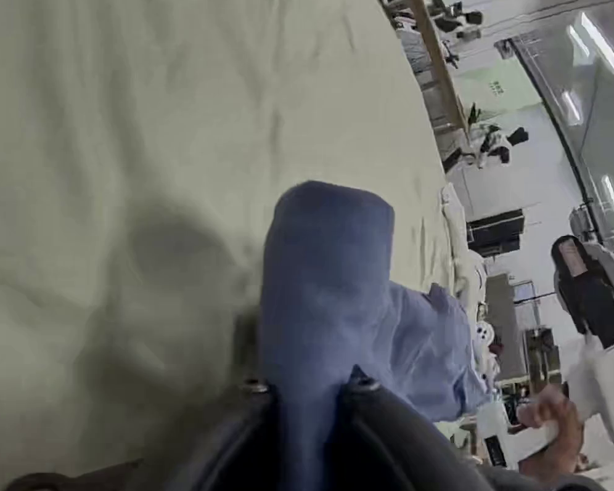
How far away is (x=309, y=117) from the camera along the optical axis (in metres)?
0.239

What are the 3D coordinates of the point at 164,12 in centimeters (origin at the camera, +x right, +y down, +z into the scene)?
(-6.2, -10.0, 12.1)

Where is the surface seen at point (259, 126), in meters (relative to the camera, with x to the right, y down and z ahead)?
(-0.026, -0.064, 0.180)

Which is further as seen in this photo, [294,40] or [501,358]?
[501,358]

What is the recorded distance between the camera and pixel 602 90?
16.364 feet

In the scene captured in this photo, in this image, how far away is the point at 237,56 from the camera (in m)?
0.169

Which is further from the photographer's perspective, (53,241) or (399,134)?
(399,134)

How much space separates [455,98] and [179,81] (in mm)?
2335

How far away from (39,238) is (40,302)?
0.057 feet

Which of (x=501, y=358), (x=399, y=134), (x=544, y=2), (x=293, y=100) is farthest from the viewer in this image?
(x=544, y=2)

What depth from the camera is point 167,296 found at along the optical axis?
0.380ft

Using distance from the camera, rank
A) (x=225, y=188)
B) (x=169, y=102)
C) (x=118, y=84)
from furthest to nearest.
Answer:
(x=225, y=188)
(x=169, y=102)
(x=118, y=84)

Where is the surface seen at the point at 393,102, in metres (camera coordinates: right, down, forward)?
(0.152, -0.245, 0.562)

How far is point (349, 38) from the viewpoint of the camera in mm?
393

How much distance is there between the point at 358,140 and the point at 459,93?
5554mm

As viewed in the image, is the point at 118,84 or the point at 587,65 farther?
the point at 587,65

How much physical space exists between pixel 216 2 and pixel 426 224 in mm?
488

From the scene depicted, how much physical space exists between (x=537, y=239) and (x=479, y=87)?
2861mm

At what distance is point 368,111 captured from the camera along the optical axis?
389mm

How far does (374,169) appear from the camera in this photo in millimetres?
363

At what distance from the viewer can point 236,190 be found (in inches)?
6.15

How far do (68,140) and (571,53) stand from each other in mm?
8779

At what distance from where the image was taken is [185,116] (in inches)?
5.13
